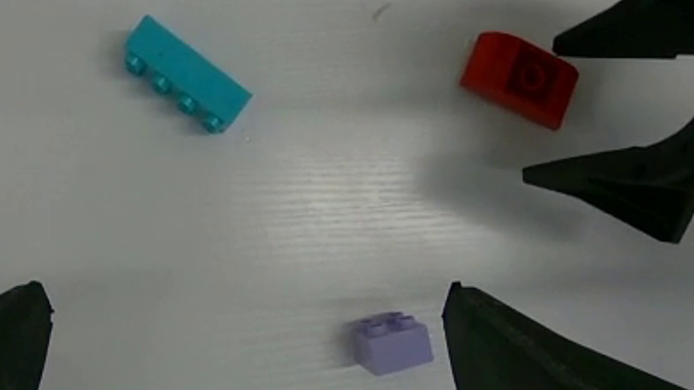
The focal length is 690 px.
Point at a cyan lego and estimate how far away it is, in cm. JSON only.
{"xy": [181, 73], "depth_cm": 33.2}
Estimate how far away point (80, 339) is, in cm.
35.0
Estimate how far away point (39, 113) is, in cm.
34.9
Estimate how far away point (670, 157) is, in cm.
28.3
